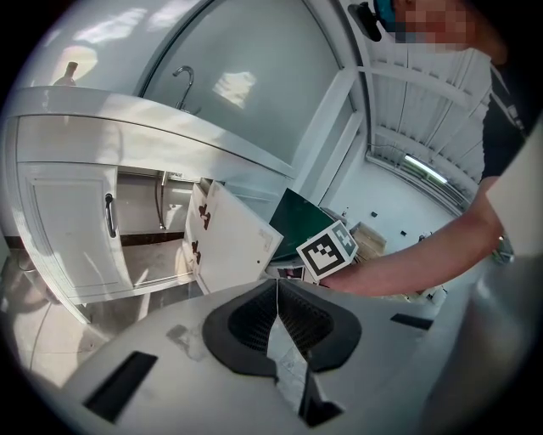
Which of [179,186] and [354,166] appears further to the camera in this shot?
[354,166]

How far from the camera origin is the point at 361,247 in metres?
1.523

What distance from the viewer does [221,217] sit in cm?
35.3

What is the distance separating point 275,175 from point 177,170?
364mm

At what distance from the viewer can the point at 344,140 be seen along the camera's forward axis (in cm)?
201.6

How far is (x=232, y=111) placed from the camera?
73.6cm

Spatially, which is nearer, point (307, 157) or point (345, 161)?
point (307, 157)

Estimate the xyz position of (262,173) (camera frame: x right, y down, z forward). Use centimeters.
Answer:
(-4.2, -16.8, 47.2)

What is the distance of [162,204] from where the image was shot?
58.4 centimetres

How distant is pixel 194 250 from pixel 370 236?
2244 millimetres

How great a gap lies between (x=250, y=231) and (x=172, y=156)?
0.259 metres

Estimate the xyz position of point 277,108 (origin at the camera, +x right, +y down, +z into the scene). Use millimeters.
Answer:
(31, -985, 947)

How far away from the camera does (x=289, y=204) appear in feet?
2.738

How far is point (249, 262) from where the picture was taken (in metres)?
0.283

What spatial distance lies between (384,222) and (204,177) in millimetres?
4714

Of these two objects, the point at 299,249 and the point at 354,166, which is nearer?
the point at 299,249

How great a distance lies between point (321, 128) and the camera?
1.304 m

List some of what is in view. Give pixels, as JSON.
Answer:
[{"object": "dark bar handle", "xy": [109, 213]}, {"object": "faucet", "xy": [191, 72]}, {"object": "white sink cabinet", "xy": [76, 229]}]
